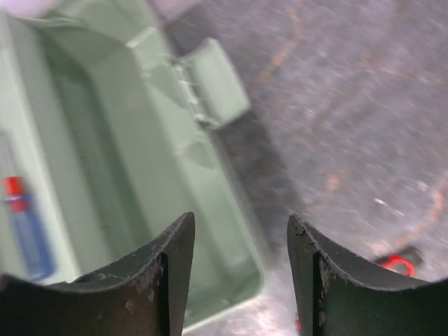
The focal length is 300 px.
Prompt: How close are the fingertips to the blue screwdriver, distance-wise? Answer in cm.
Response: roughly 28.1 cm

